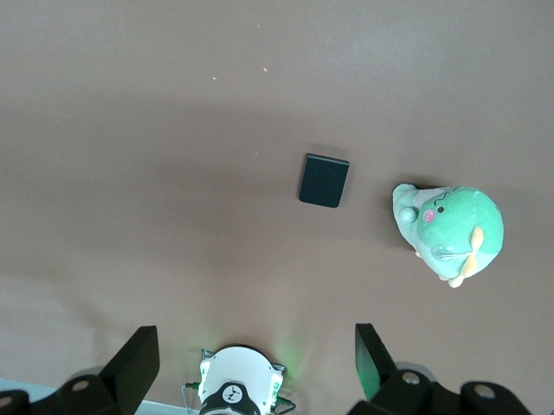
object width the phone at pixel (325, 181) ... 7.3 centimetres.
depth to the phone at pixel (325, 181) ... 56.8 centimetres.
